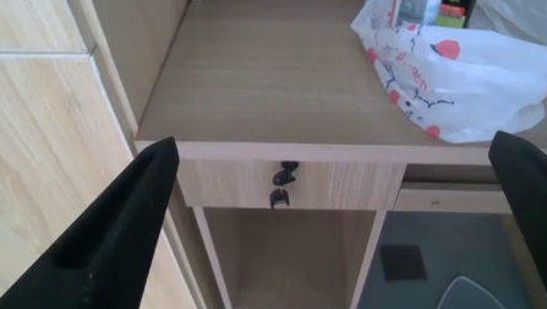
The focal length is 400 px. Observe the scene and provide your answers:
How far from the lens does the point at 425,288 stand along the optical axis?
3.465 feet

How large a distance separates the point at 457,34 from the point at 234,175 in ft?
1.01

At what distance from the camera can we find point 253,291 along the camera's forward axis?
3.098 ft

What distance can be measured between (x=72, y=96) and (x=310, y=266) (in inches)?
27.91

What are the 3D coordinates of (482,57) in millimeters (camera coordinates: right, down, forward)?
(218, -101, 410)

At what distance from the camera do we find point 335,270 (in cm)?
96.9

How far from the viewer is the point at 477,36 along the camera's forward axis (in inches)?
16.41

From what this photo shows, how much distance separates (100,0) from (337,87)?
284mm

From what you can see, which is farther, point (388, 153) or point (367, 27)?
point (367, 27)

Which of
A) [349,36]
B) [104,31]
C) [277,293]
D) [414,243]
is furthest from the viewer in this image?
[414,243]

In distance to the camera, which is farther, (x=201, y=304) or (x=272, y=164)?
(x=201, y=304)

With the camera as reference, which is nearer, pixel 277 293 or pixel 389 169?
pixel 389 169

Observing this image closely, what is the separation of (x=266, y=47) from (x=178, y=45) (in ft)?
0.41

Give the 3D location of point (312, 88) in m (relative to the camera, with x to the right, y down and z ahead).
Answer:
(0.052, -0.084, 0.521)

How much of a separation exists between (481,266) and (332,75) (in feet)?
2.81

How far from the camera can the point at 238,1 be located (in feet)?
2.21

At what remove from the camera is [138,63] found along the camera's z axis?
1.568 feet

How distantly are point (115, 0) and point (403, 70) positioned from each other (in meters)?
0.32

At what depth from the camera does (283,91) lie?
0.52 metres

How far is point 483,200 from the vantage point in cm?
54.1

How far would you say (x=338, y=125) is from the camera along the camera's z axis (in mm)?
476

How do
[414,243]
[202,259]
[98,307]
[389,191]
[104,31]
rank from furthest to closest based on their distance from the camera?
[414,243] > [202,259] > [389,191] > [104,31] > [98,307]

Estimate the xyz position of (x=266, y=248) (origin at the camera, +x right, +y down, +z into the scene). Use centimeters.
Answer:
(-1.6, 23.6, 101.0)
